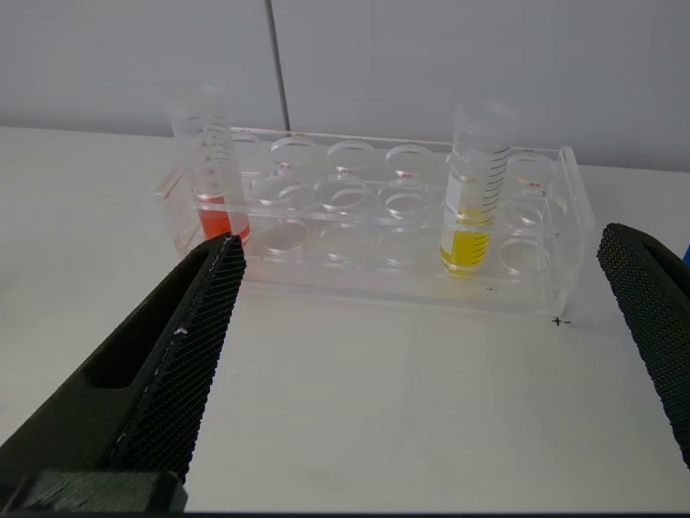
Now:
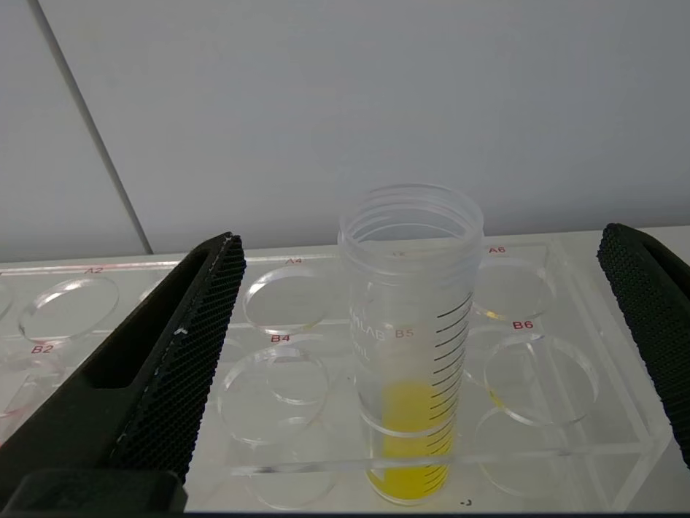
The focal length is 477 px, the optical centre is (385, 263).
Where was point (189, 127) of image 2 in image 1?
[338, 58]
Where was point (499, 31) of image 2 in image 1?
[558, 15]
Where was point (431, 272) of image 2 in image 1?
[494, 131]
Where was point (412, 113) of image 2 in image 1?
[489, 65]
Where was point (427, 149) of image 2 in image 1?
[496, 92]
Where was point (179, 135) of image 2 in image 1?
[331, 63]
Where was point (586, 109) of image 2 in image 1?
[613, 76]
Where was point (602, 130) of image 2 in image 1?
[623, 93]
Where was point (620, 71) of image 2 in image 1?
[640, 51]
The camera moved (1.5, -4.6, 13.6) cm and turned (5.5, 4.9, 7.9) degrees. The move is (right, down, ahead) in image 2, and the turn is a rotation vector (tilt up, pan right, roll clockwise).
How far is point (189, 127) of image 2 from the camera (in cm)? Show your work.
In image 1: (338, 58)
Lens distortion: small
Corrected for the turn = (338, 58) rotated by (-5.5, -4.9, -7.9) degrees = (275, 119)
Shift in x = 275 - 189 = 86 px
Pixels from centre = 275 - 385 = -110 px
Depth = (focal length × move right - pixels from centre × move ahead) / shift = (477 × 1.5 - (-110) × 13.6) / 86 = (715.5 - (-1496)) / 86 = 2211.5 / 86 = 25.7 cm
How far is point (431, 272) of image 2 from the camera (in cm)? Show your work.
In image 1: (494, 131)
Lens distortion: small
Corrected for the turn = (494, 131) rotated by (-5.5, -4.9, -7.9) degrees = (435, 170)
Shift in y = 170 - 272 = -102 px
Pixels from centre = 170 - 263 = -93 px
Depth = (focal length × move down - pixels from centre × move ahead) / shift = (477 × (-4.6) - (-93) × 13.6) / (-102) = (-2194.2 - (-1264.8)) / (-102) = -929.4 / (-102) = 9.1 cm
